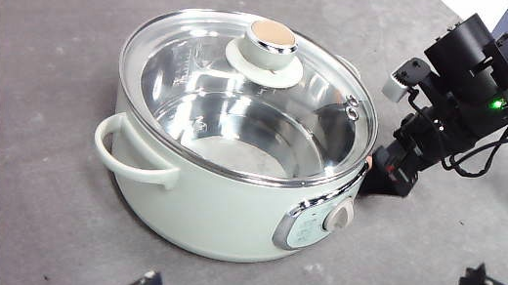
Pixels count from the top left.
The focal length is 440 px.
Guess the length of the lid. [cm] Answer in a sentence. It's about 23.7 cm long.
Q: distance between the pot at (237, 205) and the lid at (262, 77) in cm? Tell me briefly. Somewhere around 11.0 cm.
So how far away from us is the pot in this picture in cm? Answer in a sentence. I'd estimate 35.8 cm.
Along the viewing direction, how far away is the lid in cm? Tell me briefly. Maybe 37.2 cm.
